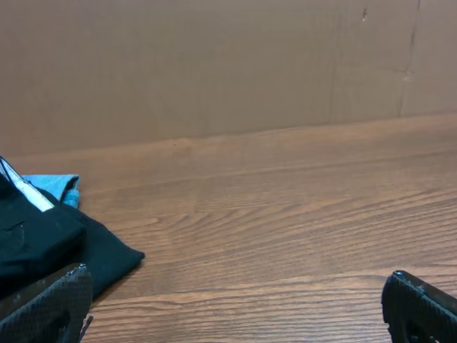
Query: How far forward until the jaws are level with the black garment seen at 7,241? Reply in plain English.
Result: To be level with the black garment seen at 7,241, the gripper must still advance 5.7 inches.
Query: how far left-right is the black garment seen at 7,241 relative to the hand
Reply in plain English.
Result: The side offset from the fingertips to the black garment seen at 7,241 works out to 8.1 inches to the left.
